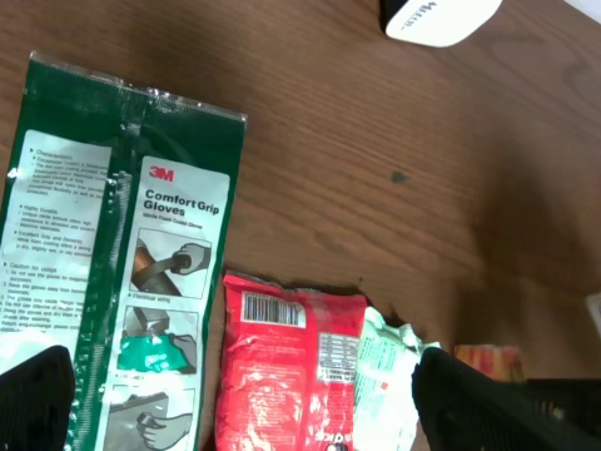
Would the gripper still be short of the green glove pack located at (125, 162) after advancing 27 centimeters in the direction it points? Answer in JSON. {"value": false}
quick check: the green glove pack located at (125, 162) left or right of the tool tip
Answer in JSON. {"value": "left"}
